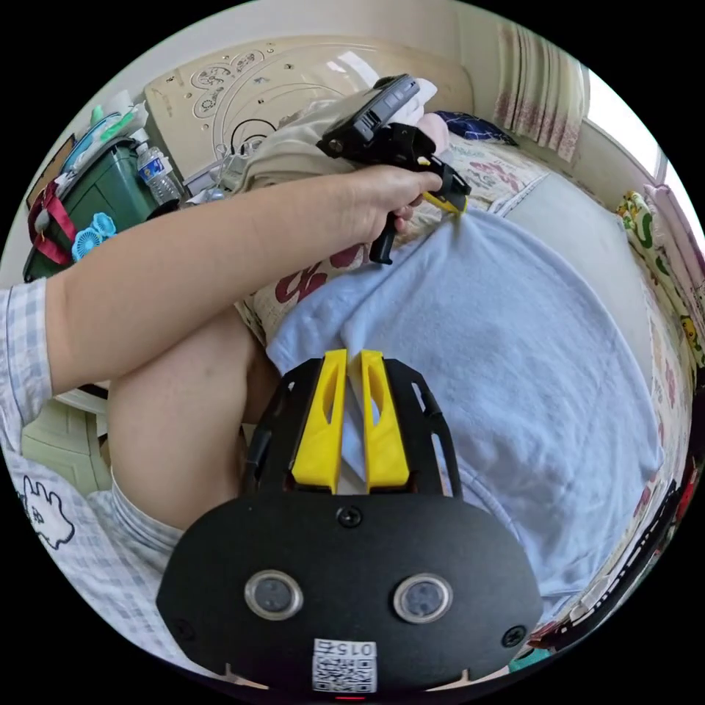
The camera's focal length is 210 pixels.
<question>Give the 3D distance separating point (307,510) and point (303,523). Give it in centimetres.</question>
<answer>About 0.4cm, straight-line.</answer>
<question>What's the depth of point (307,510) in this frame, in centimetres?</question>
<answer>Point (307,510) sits about 4.5cm away.</answer>
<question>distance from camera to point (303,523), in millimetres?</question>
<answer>Roughly 43mm from the viewpoint.</answer>
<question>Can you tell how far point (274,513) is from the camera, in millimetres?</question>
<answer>Somewhere near 44mm.</answer>
